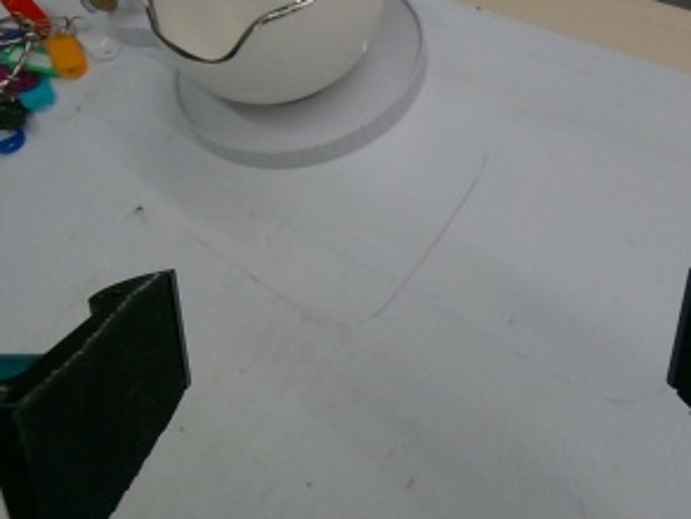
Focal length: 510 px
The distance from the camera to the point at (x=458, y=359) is 23.9 cm.
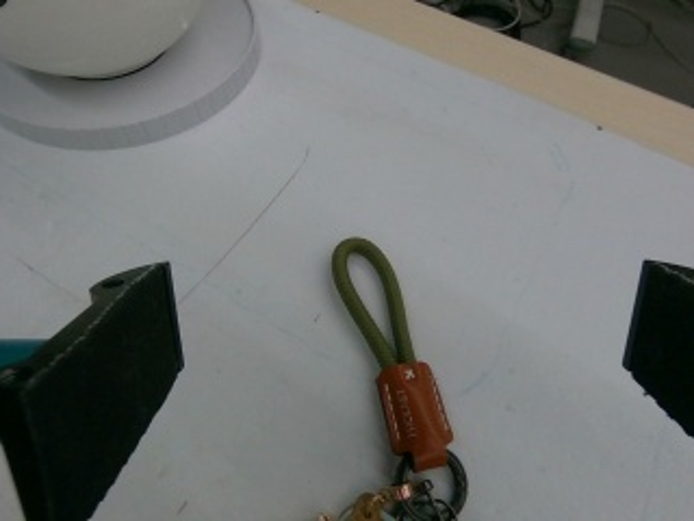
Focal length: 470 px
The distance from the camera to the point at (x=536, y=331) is 21.1 cm.
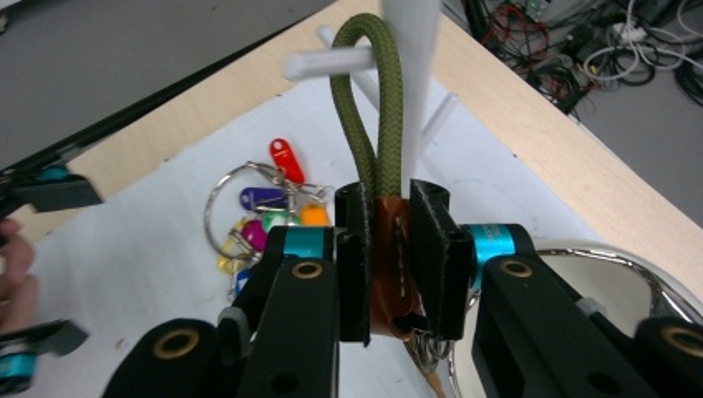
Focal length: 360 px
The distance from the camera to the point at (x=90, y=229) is 33.0 cm.
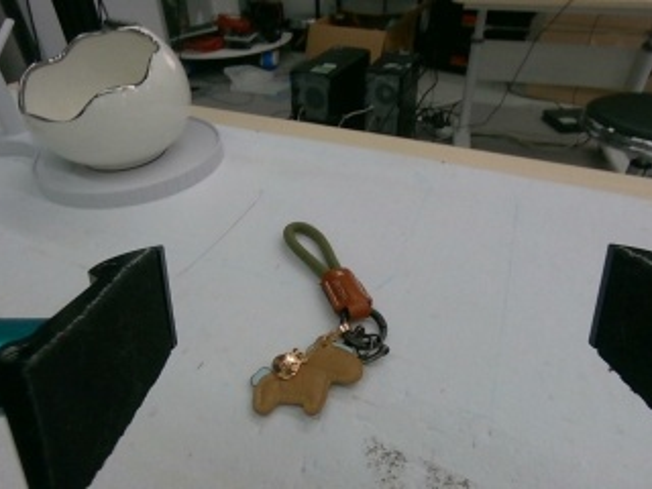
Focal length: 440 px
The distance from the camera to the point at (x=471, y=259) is 30.4 cm.
